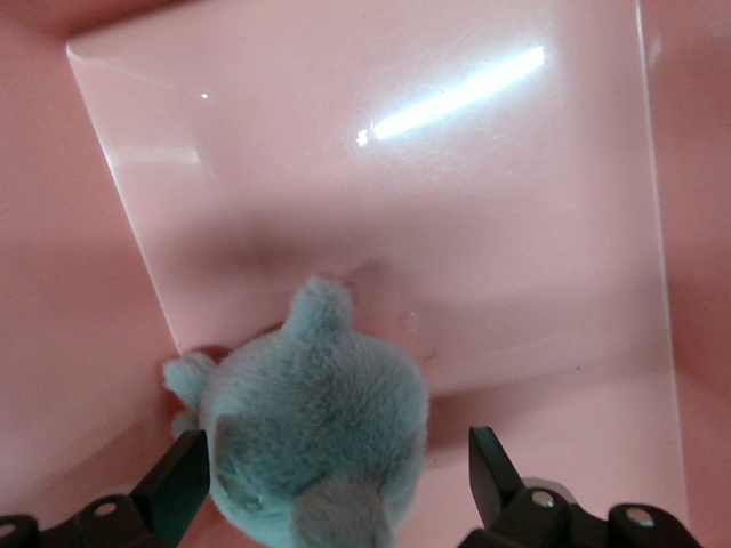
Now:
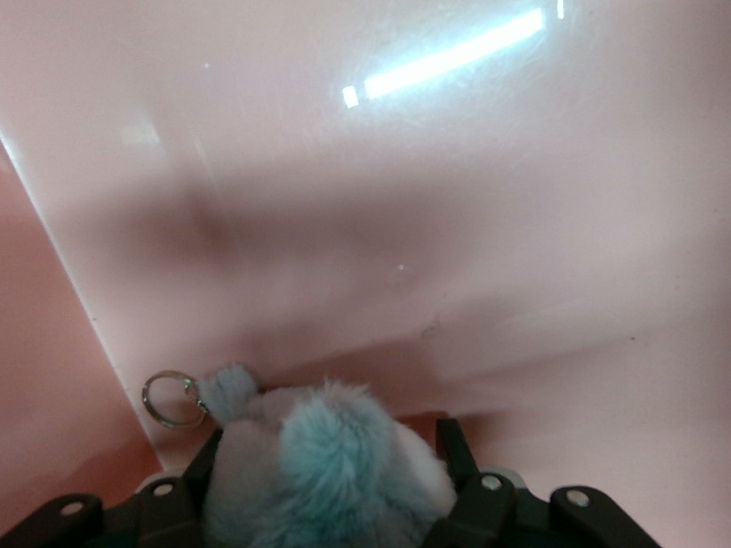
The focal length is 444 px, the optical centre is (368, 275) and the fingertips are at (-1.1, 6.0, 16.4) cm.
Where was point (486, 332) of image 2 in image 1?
[470, 362]
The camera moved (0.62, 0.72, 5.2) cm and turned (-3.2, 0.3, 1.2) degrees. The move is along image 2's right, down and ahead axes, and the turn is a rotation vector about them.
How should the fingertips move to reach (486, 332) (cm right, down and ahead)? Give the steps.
Same point in image 1: (470, 362)
Lens distortion: small
Corrected for the turn = (470, 362) rotated by (3.2, -0.3, -1.2) degrees = (468, 334)
Shift in x = 468 - 486 = -18 px
Pixels from centre = 468 - 368 = 100 px
Depth = (focal length * move right - pixels from centre * move ahead) / shift = (444 * 0.62 - 100 * 5.2) / (-18) = (275.28 - 520) / (-18) = -244.72 / (-18) = 13.6 cm
Right of the camera = (x - centre x) * depth / focal length = (486 - 368) * 13.6 / 444 = 3.6 cm
Down from the camera = (y - centre y) * depth / focal length = (332 - 275) * 13.6 / 444 = 1.7 cm
Offset = (right, down, depth) - fingertips = (3.6, 1.7, 13.6) - (-1.1, 6.0, 16.4) = (4.7, -4.3, -2.8) cm
Would closing now pinch that exact spot? no
